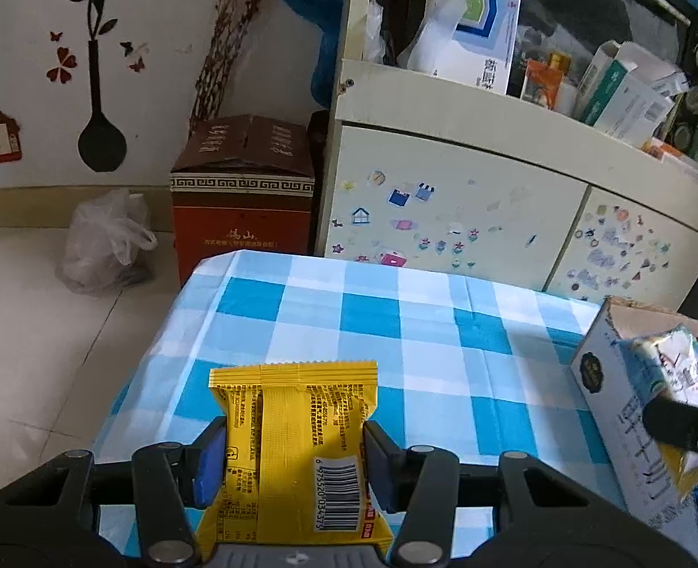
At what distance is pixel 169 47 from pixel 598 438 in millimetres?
925

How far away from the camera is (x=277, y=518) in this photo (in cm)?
11.8

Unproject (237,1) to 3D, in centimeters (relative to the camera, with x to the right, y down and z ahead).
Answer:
(-18.4, -53.0, 64.0)

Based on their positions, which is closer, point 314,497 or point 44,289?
point 314,497

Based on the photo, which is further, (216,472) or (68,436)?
(68,436)

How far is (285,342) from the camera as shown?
13.45 inches

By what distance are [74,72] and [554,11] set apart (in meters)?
0.900

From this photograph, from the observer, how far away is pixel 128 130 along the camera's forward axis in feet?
2.629

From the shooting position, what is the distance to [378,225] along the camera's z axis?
42.5 centimetres

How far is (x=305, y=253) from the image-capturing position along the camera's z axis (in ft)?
2.136

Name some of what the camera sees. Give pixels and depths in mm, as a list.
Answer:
- blue-checked tablecloth (366, 315): 384 mm
- yellow snack packet (295, 440): 136 mm
- box (638, 416): 265 mm
- plastic bag (104, 246): 680 mm
- red-brown carton (241, 207): 598 mm

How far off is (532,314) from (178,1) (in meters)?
0.815

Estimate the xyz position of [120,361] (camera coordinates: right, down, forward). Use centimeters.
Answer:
(-37.9, 12.4, 62.4)

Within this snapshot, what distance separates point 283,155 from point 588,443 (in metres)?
0.544

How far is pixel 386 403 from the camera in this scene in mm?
306

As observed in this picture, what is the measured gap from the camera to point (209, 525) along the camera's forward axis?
0.114 meters

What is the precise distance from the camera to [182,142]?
2.714 ft

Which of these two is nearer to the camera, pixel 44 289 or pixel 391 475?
pixel 391 475
